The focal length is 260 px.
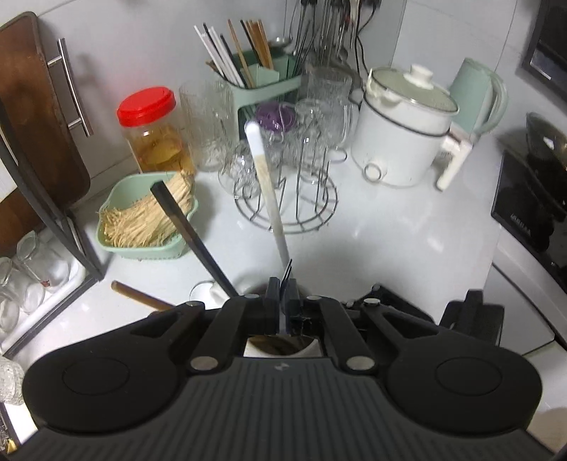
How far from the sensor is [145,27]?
0.28 metres

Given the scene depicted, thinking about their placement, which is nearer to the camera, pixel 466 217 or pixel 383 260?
pixel 383 260

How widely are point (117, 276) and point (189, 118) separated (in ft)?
0.87

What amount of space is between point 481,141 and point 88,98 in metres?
1.04

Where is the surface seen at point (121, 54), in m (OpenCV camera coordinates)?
(-0.245, -0.257, 0.286)

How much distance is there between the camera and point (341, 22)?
42.4 cm

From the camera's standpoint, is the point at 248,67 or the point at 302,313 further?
the point at 248,67

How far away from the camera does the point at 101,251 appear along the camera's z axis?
13.68 inches

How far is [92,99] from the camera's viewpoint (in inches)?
11.79

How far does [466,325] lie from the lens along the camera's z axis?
9.6cm

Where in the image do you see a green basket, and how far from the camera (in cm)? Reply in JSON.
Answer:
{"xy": [142, 220], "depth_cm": 31.8}

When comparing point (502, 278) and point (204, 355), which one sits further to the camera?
point (502, 278)

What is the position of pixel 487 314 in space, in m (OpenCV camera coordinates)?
(0.099, 0.044, 0.095)

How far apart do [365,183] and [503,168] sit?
518 millimetres

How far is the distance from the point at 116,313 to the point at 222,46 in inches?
15.64

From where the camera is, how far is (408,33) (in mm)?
750

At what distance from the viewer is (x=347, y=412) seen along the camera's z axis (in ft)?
0.14

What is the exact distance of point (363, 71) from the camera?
77.4 cm
